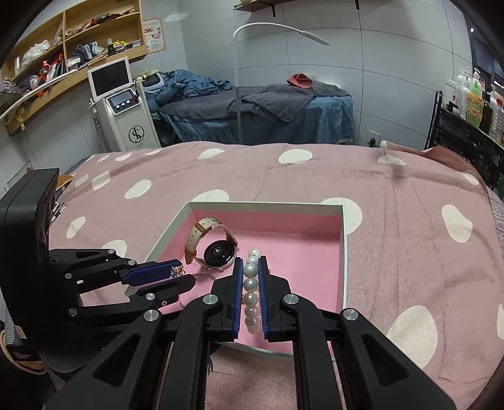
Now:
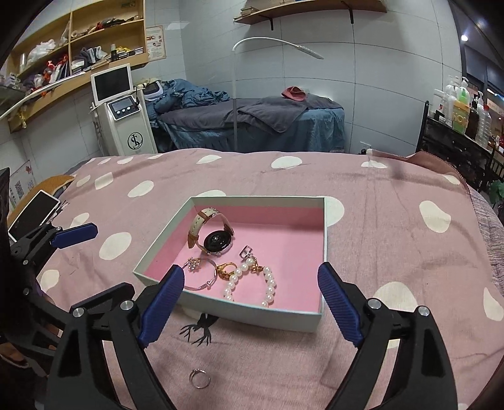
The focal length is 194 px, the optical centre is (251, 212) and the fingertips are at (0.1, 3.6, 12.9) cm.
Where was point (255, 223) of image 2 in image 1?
[262, 230]
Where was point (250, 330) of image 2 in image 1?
[256, 360]
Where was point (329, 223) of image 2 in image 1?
[346, 231]
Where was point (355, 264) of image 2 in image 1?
[374, 283]
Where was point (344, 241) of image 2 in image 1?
[363, 253]
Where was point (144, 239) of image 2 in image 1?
[140, 248]
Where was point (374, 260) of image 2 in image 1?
[395, 277]
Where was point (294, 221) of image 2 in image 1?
[306, 229]
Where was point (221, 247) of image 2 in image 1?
[224, 260]
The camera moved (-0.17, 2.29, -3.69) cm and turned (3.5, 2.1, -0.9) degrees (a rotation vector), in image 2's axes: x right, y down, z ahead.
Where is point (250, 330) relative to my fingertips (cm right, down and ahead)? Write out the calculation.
In image 1: (256, 360)
Lens distortion: too large to triangulate
Estimated depth ≈ 16.1 cm
Right of the camera ≈ -0.1 cm
Down from the camera ≈ 11.2 cm
Offset = (right, down, depth) − fingertips = (-0.1, 11.2, 16.1) − (0.1, 3.6, 12.9) = (-0.2, 7.6, 3.2) cm
Between the fingers? no
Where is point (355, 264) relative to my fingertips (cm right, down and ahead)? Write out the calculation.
In image 1: (374, 283)
Lens distortion: too large to triangulate
Estimated depth ≈ 19.1 cm
Right of the camera ≈ 11.8 cm
Down from the camera ≈ 5.9 cm
Offset = (right, down, depth) − fingertips = (11.8, 5.9, 19.1) − (0.1, 3.6, 12.9) = (11.7, 2.3, 6.2) cm
Between the fingers? no
